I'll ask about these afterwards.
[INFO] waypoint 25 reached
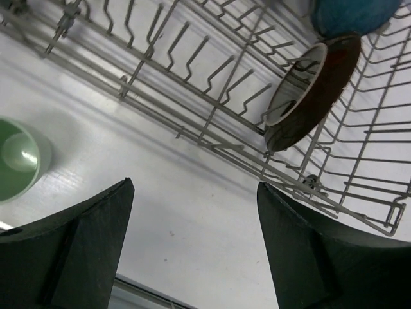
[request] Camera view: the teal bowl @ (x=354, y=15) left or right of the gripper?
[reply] Right
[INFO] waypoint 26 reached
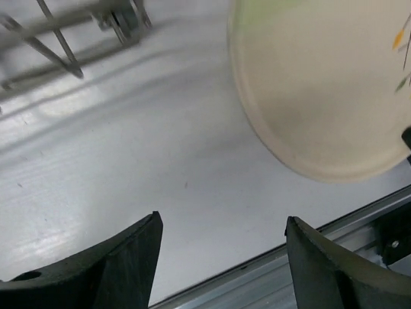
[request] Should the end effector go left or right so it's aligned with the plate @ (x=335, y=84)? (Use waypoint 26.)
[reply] Right
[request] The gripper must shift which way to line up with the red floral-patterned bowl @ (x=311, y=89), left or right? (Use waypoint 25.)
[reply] Right
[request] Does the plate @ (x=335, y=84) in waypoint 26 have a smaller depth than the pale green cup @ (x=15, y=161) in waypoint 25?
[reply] Yep
